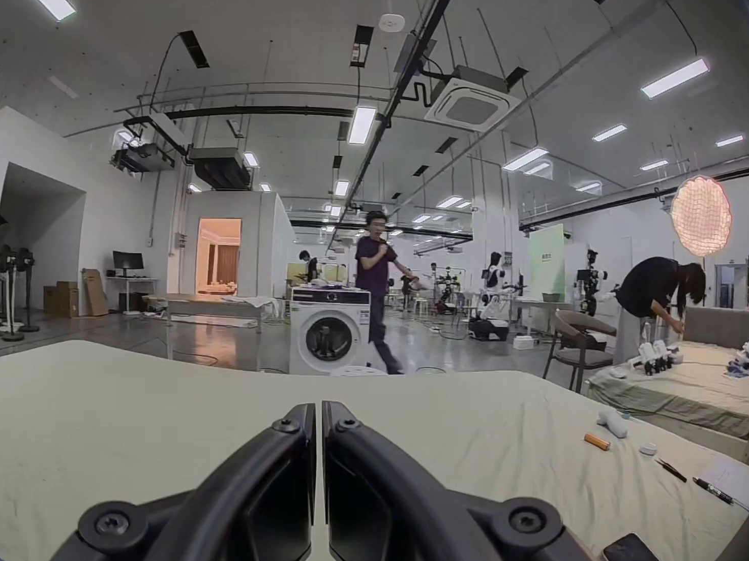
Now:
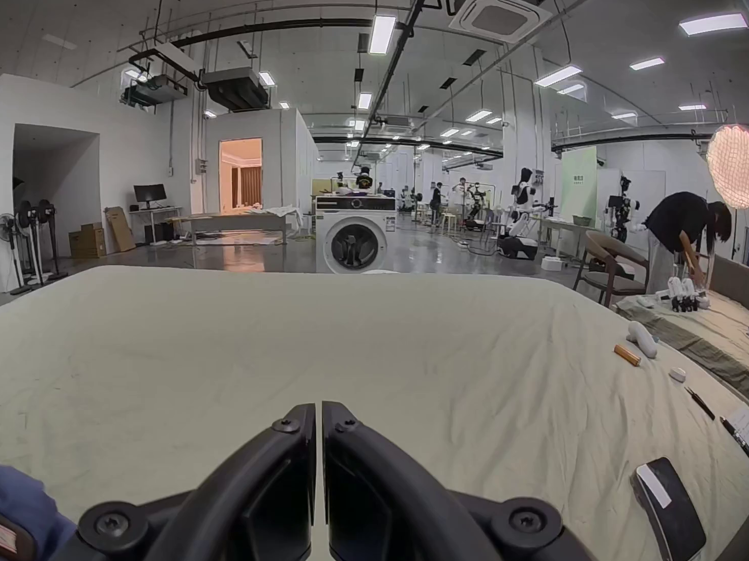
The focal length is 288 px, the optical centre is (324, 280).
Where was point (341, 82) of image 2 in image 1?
[321, 168]
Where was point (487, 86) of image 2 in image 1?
[458, 172]
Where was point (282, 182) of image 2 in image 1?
[258, 264]
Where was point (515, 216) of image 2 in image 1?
[485, 299]
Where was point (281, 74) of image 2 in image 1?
[264, 156]
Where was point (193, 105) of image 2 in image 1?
[178, 179]
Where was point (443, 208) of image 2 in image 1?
[415, 293]
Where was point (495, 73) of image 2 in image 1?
[466, 160]
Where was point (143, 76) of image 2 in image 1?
[134, 141]
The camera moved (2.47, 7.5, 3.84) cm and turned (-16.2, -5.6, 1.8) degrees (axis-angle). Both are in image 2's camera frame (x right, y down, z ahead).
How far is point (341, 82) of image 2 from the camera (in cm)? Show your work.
Match in image 1: (321, 168)
Lens distortion: too large to triangulate
Estimated depth ≈ 758.6 cm
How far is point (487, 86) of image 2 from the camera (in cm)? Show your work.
Match in image 1: (458, 172)
Lens distortion: too large to triangulate
Estimated depth ≈ 621.1 cm
